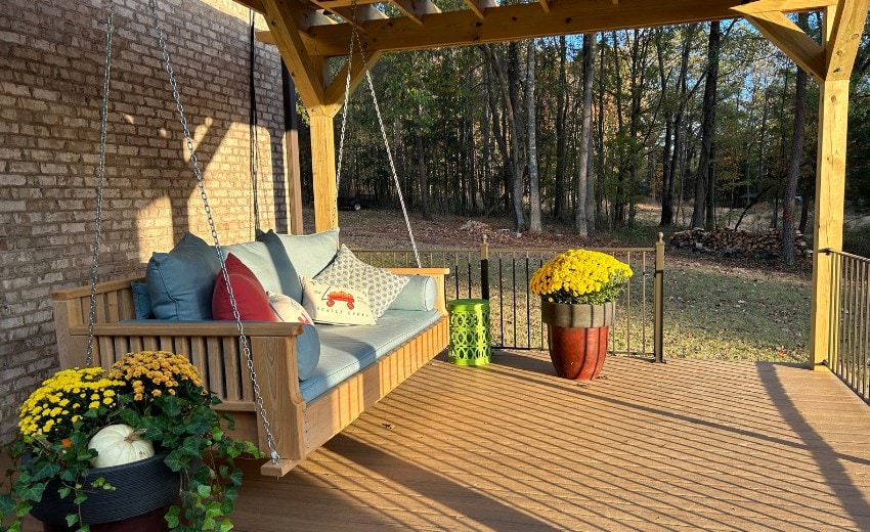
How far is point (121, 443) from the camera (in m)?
1.952
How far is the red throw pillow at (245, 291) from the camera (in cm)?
292.8
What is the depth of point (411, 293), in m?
4.316
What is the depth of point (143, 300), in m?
3.121
